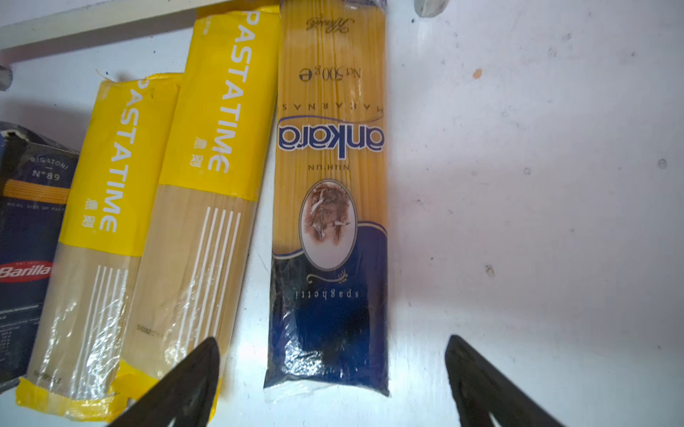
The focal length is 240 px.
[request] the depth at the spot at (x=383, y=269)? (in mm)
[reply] Approx. 160 millimeters.
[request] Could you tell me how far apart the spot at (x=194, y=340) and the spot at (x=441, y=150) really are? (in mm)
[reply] Approx. 221 millimeters.
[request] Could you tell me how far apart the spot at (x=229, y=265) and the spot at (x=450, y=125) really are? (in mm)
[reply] Approx. 193 millimeters.
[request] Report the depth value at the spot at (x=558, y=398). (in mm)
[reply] Approx. 153 millimeters.
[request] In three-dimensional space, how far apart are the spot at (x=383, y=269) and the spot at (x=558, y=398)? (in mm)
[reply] Approx. 134 millimeters.
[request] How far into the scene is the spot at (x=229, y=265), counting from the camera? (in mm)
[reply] Approx. 180 millimeters.
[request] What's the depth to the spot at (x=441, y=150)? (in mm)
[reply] Approx. 180 millimeters.
